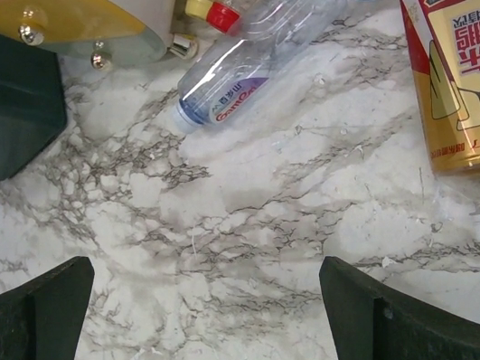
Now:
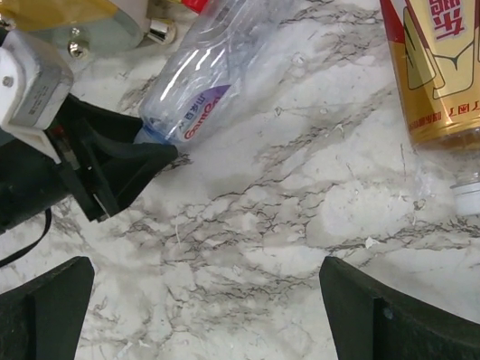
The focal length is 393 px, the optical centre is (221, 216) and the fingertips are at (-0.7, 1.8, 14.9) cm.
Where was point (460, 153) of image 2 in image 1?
[478, 179]
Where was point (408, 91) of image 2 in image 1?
[431, 121]
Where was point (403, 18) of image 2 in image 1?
[429, 51]
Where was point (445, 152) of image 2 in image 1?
[463, 178]
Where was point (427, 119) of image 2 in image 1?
[450, 149]
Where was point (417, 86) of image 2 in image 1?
[441, 116]
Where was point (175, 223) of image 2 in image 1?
[192, 234]
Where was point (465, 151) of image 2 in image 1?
out of view
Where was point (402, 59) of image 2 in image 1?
[426, 89]
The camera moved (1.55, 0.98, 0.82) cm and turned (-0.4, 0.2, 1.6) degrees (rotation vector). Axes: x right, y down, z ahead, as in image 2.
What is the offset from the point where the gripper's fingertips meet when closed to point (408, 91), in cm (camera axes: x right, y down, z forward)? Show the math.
In image 1: (431, 121)
Lens distortion: small
With the camera's turn undone = (431, 121) rotated by (0.4, -0.2, -1.6) degrees = (427, 112)
Shift in y = 112 − 91 = 21 px
Pixels from centre = 112 − 216 = -104 px
Depth = (focal length × move down − pixels from centre × move ahead) / shift = (393 × 0.98 − (-104) × 0.82) / 21 = (385.14 − (-85.28)) / 21 = 470.42 / 21 = 22.4 cm
Right of the camera = (x − centre x) × depth / focal length = (408 − 221) × 22.4 / 393 = 10.7 cm
Down from the camera = (y − centre y) × depth / focal length = (91 − 216) × 22.4 / 393 = -7.1 cm
Offset = (right, down, depth) − fingertips = (10.7, -7.1, 22.4) − (-0.7, 1.8, 14.9) = (11.4, -8.9, 7.5) cm
Would the fingertips close on that exact spot? no
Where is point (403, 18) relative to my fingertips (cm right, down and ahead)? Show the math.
In image 1: (429, 51)
Lens distortion: small
With the camera's turn undone = (429, 51) rotated by (0.4, -0.2, -1.6) degrees = (423, 42)
Shift in y = 42 − 18 = 24 px
Pixels from centre = 42 − 216 = -174 px
Depth = (focal length × move down − pixels from centre × move ahead) / shift = (393 × 0.98 − (-174) × 0.82) / 24 = (385.14 − (-142.68)) / 24 = 527.82 / 24 = 22.0 cm
Right of the camera ≈ 10.3 cm
Down from the camera ≈ -11.2 cm
Offset = (right, down, depth) − fingertips = (10.3, -11.2, 22.0) − (-0.7, 1.8, 14.9) = (11.0, -13.0, 7.1) cm
Would the fingertips close on that exact spot? no
